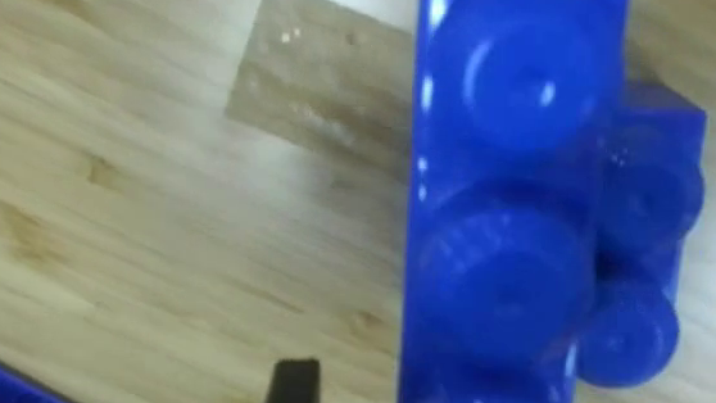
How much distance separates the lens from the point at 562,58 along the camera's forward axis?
0.419ft

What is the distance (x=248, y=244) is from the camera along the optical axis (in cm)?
26.0

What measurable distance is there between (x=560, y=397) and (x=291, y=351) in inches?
4.94

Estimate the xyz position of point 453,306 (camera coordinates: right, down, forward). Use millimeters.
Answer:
(14, 15, 136)

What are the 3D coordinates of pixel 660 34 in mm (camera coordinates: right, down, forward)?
(75, -41, 233)

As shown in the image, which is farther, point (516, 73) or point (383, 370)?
point (383, 370)

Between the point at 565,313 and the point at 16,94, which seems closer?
the point at 565,313

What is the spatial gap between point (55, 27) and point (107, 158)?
0.114ft

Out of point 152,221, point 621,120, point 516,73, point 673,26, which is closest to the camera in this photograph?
point 516,73

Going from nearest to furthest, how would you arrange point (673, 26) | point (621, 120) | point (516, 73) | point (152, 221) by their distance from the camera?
point (516, 73) < point (621, 120) < point (673, 26) < point (152, 221)

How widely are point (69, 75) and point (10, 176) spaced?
3.3 centimetres

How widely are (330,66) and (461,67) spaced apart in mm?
116

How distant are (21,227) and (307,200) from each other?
3.12 inches

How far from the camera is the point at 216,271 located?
0.263 m

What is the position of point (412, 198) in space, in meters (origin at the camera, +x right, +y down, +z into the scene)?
(0.009, 0.000, 0.151)

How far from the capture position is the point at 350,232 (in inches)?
10.08

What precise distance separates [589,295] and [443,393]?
28 mm

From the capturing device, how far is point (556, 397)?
0.153 metres

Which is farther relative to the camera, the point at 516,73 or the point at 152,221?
the point at 152,221

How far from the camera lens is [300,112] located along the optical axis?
9.73 inches

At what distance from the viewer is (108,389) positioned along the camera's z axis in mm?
277

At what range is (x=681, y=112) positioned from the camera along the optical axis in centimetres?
20.2

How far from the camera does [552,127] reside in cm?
13.0
